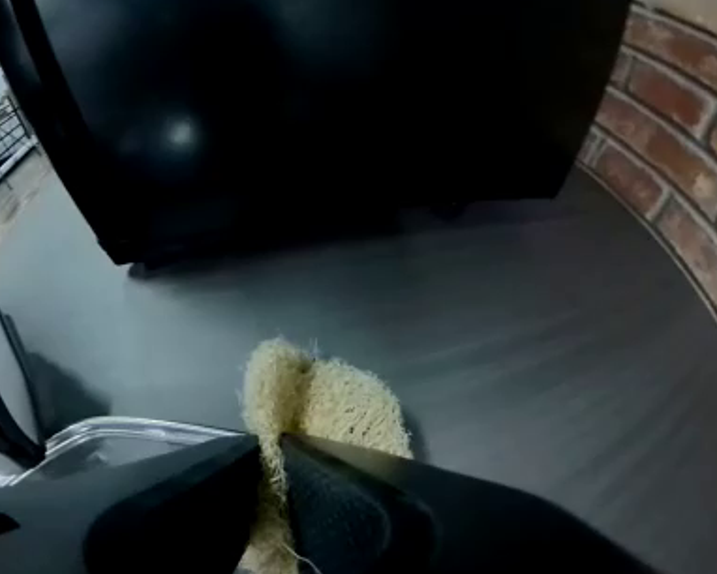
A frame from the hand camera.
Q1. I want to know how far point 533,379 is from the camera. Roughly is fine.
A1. Approximately 16 cm.

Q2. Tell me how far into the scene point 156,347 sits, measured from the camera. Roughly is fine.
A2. I'd say 14 cm.

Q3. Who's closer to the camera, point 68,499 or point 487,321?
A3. Point 68,499 is closer to the camera.

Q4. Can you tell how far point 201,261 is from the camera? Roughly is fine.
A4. The camera is 18 cm from point 201,261.

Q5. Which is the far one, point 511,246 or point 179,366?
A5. The farther one is point 511,246.

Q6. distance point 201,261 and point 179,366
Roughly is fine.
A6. Just about 8 cm.

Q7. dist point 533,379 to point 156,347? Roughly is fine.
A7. Approximately 22 cm.

